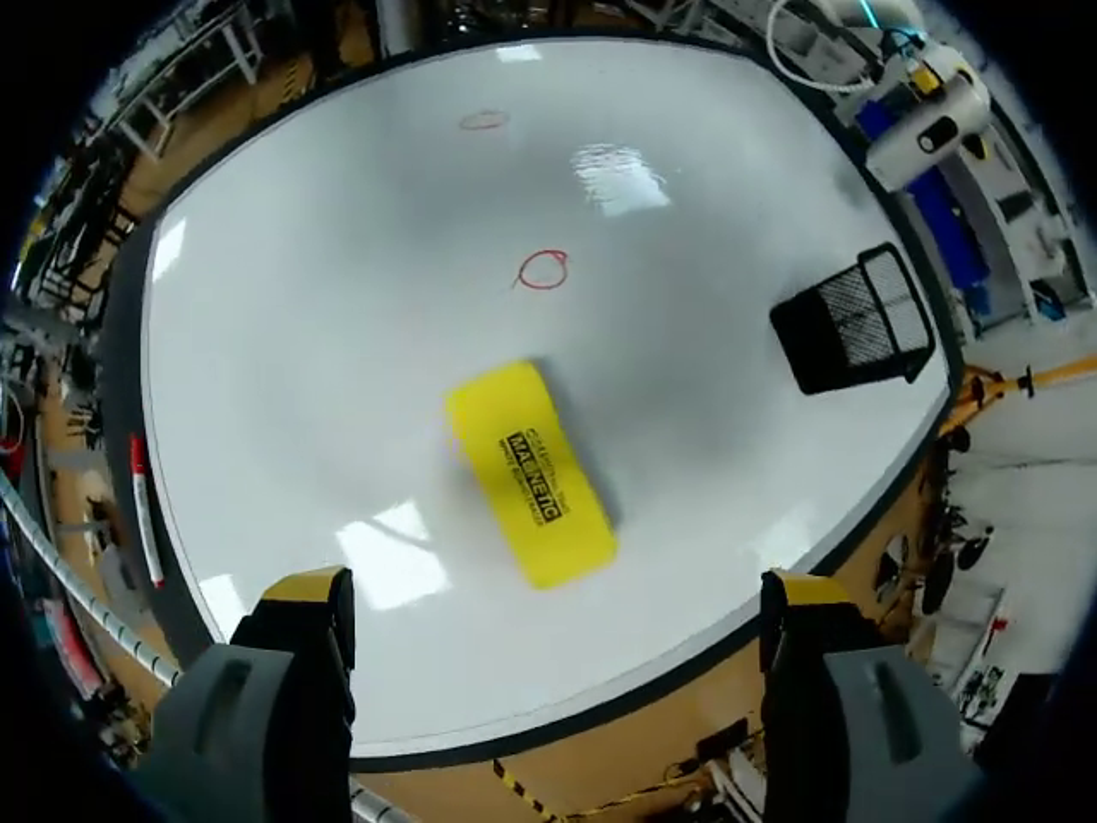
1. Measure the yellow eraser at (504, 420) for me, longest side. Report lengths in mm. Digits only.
109
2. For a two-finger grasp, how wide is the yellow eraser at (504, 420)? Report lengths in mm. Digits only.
46
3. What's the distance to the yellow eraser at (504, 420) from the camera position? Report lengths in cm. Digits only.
17.1
